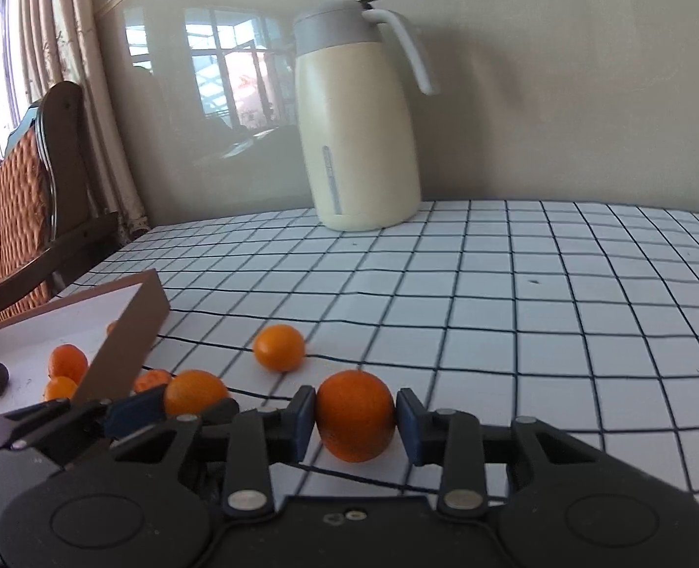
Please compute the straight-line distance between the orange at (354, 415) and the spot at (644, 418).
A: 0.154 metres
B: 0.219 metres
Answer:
A: 0.154 metres
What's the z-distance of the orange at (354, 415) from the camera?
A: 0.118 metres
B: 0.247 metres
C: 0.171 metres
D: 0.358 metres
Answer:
A: 0.118 metres
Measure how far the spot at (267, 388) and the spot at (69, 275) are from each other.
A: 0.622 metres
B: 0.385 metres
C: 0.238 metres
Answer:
A: 0.622 metres
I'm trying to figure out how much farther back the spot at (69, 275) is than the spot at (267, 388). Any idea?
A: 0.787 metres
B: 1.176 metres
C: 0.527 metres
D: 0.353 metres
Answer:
D: 0.353 metres
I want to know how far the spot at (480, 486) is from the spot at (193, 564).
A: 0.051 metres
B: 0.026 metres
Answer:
A: 0.051 metres
